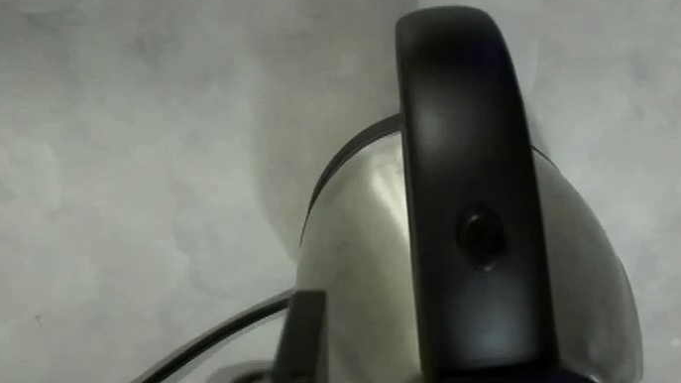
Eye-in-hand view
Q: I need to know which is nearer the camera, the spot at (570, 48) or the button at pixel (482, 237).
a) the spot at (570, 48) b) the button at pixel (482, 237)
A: b
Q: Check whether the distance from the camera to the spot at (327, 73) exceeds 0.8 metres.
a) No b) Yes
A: a
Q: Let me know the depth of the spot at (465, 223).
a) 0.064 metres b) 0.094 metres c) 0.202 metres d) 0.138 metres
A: c
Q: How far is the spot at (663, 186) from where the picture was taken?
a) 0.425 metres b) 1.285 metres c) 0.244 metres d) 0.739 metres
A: a
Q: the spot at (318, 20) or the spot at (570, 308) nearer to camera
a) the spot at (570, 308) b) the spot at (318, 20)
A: a
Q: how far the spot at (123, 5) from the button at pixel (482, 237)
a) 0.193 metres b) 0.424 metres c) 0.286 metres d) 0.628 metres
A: c
